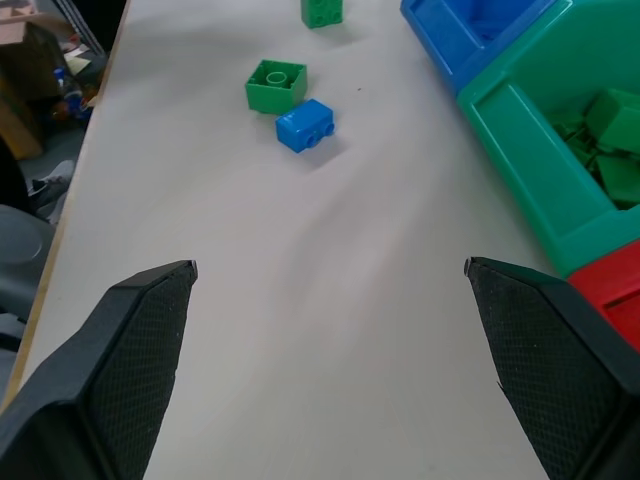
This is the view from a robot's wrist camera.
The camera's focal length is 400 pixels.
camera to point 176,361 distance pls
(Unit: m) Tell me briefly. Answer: 0.087 metres from the camera.
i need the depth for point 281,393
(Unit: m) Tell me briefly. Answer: Estimated at 0.162 metres.
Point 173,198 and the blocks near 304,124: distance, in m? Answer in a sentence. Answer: It's about 0.089 metres.
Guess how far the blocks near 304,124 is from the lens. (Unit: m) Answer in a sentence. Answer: It's about 0.236 metres away.
